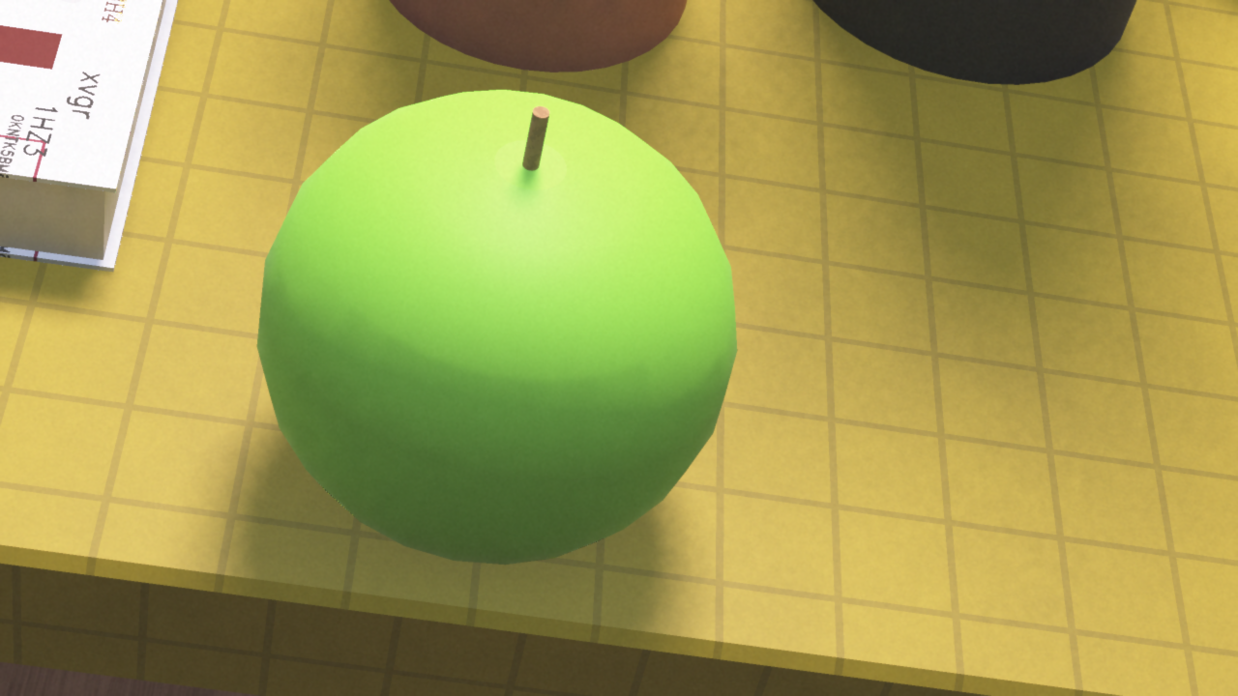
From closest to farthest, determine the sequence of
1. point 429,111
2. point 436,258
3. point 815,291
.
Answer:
1. point 436,258
2. point 429,111
3. point 815,291

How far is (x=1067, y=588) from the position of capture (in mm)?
391

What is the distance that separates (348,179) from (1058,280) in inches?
6.27

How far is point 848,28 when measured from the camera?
0.48 meters

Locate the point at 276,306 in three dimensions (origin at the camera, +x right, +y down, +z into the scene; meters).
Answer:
(-0.050, -0.006, 0.345)

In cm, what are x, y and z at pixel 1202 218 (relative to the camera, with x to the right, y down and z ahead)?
(11.5, -2.5, 46.3)

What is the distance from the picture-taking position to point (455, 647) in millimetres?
371

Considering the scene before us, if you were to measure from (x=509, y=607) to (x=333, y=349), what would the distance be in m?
0.06

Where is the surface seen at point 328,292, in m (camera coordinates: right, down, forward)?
(-0.041, -0.008, 0.334)

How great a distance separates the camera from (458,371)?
1.072ft

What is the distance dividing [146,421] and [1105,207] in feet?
0.64

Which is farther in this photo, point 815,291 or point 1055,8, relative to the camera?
point 1055,8

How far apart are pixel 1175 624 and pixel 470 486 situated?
0.13 m

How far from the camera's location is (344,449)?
13.32 inches

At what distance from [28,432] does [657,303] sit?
109 millimetres

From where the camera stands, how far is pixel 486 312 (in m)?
0.33

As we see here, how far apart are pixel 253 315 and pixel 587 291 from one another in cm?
9.2

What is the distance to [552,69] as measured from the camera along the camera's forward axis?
458 mm

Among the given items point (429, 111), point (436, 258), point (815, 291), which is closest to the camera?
point (436, 258)

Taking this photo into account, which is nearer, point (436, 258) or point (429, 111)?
point (436, 258)

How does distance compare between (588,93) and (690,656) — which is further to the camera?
(588,93)

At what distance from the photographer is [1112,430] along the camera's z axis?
1.373ft

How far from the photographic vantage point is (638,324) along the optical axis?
0.33 meters
